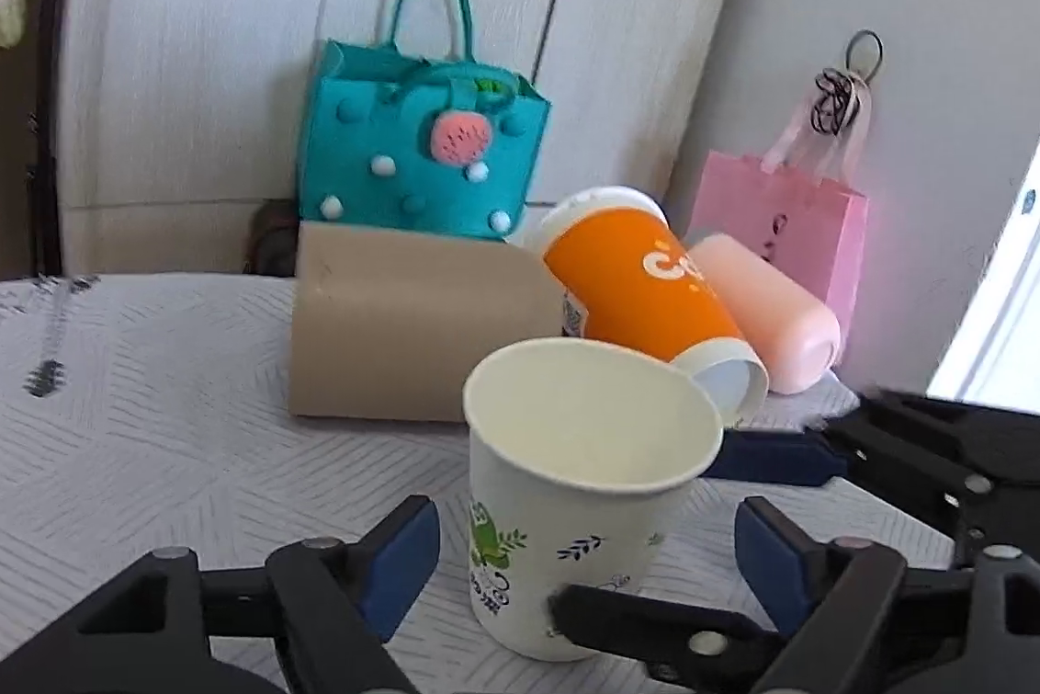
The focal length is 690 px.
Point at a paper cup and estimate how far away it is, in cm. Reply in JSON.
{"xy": [573, 509], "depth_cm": 15.5}
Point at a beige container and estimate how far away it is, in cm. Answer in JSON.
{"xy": [407, 325], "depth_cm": 24.0}
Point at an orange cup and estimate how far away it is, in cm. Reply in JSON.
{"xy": [643, 282], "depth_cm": 31.7}
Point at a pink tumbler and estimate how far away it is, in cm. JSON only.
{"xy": [765, 308], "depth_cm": 37.4}
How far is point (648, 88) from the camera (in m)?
1.129
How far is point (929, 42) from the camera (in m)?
0.792
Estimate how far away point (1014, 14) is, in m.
0.668
